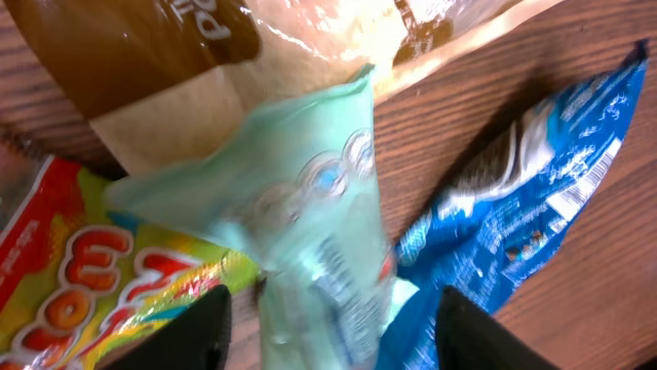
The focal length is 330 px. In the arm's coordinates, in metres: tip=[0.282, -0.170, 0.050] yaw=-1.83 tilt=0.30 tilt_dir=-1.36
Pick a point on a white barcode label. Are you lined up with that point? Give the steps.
White barcode label: at (567, 201)
Spot straight below the gripper: (316, 279)
Error right in the image ≈ 0.115 m
Error up in the image ≈ 0.012 m
Image right, in the arm's axes = (cos(yaw), sin(yaw)) = (cos(-1.83), sin(-1.83)) = (-0.256, -0.967)
Image up, in the arm's axes = (-sin(yaw), cos(yaw)) = (0.967, -0.256)
Move = error right × image right + error up × image up = 0.115 × (-0.256, -0.967) + 0.012 × (0.967, -0.256) = (-0.018, -0.114) m
New position = tip + move = (0.282, -0.170) + (-0.018, -0.114) = (0.264, -0.284) m
Distance to move = √((-0.018)² + (-0.114)²) = 0.115 m
Lined up (within 0.02 m)? 0.115 ≥ 0.02, so no
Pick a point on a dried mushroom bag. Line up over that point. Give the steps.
Dried mushroom bag: at (165, 66)
Spot straight below the gripper: (316, 279)
Error right in the image ≈ -0.039 m
Error up in the image ≈ 0.065 m
Image right, in the arm's axes = (cos(yaw), sin(yaw)) = (cos(-1.83), sin(-1.83)) = (-0.256, -0.967)
Image up, in the arm's axes = (-sin(yaw), cos(yaw)) = (0.967, -0.256)
Move = error right × image right + error up × image up = -0.039 × (-0.256, -0.967) + 0.065 × (0.967, -0.256) = (0.073, 0.021) m
New position = tip + move = (0.282, -0.170) + (0.073, 0.021) = (0.355, -0.149) m
Distance to move = √(0.073² + 0.021²) = 0.076 m
Lined up before moving (within 0.02 m)? 0.076 ≥ 0.02, so no
